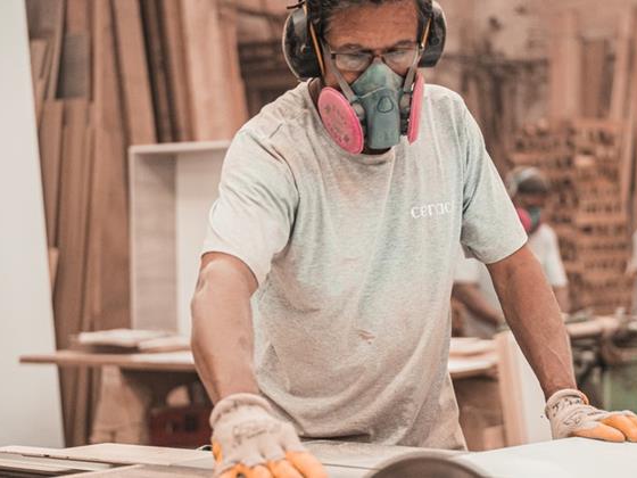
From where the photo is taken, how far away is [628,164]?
29.0 feet

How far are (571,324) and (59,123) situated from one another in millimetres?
2325

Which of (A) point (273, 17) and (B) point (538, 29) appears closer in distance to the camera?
(A) point (273, 17)

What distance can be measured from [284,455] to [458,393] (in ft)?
9.58

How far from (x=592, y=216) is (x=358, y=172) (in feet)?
21.2

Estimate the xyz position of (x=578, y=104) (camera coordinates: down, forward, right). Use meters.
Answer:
(-0.97, 9.20, 1.87)

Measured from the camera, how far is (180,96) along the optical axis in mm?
6090

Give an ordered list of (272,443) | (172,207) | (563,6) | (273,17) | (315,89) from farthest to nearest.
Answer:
1. (563,6)
2. (273,17)
3. (172,207)
4. (315,89)
5. (272,443)

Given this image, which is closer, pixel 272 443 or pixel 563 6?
pixel 272 443

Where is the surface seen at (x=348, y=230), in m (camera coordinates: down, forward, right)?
(-0.01, 1.99, 0.05)

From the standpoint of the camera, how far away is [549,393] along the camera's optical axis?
83.9 inches

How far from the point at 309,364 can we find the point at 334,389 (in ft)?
0.19

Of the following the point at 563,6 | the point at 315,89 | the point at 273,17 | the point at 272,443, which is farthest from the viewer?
the point at 563,6

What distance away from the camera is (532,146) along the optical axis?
8197 mm

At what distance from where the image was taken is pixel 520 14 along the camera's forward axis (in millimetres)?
9768

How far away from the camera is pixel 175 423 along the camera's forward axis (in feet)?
16.0

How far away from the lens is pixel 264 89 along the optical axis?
6.98 meters

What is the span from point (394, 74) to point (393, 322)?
0.39 metres

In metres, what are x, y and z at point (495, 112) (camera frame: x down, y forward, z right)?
(-0.96, 9.69, 1.34)

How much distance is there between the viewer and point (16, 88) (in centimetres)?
432

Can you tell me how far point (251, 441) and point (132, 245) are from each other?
155 inches

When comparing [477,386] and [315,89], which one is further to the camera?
[477,386]

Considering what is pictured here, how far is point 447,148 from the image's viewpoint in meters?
2.11
